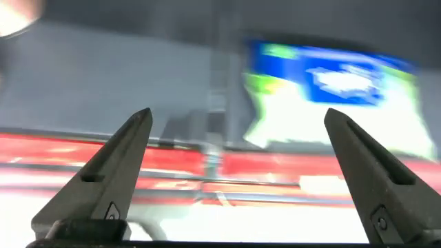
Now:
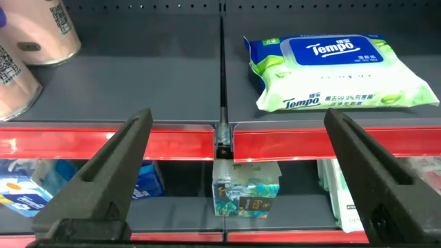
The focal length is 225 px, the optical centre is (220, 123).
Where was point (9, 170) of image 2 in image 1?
out of view
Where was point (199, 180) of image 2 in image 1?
hidden
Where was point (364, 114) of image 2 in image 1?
hidden
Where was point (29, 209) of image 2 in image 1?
hidden
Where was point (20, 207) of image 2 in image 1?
out of view
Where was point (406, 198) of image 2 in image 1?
on the gripper
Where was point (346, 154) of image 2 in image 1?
on the gripper
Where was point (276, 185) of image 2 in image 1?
hidden
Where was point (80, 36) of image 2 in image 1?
out of view
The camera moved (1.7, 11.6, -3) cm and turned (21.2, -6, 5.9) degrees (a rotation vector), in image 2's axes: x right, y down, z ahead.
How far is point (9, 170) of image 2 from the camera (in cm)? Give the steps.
Match in image 1: out of view, so can't triangulate
Estimated depth ≈ 47.1 cm
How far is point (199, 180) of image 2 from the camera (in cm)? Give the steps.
Match in image 1: hidden, so can't triangulate
Estimated depth ≈ 67.7 cm
